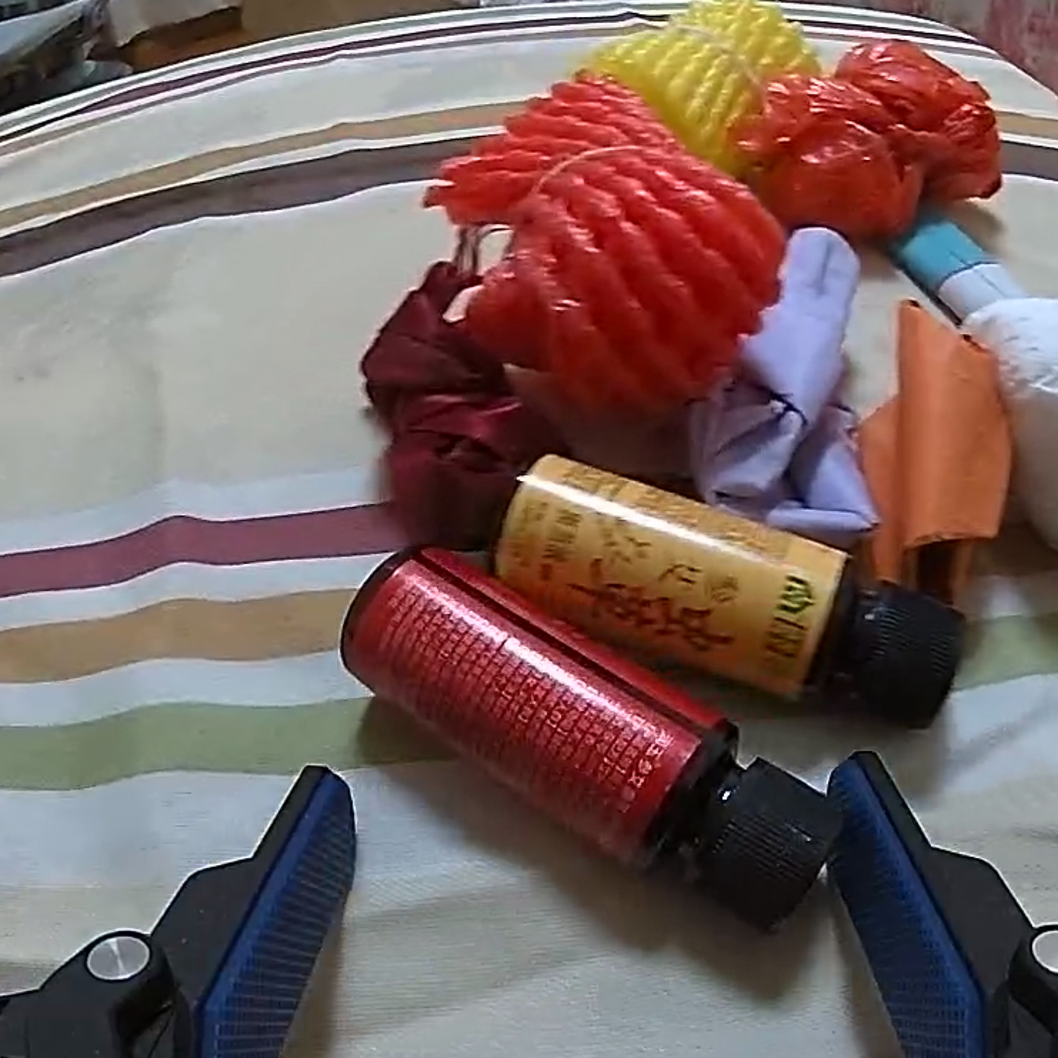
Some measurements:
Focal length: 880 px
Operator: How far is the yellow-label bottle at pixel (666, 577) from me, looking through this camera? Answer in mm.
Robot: 120 mm.
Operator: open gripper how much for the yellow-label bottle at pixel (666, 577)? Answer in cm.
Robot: 2.2 cm.
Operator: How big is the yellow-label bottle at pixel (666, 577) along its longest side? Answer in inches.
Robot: 2.7 in.
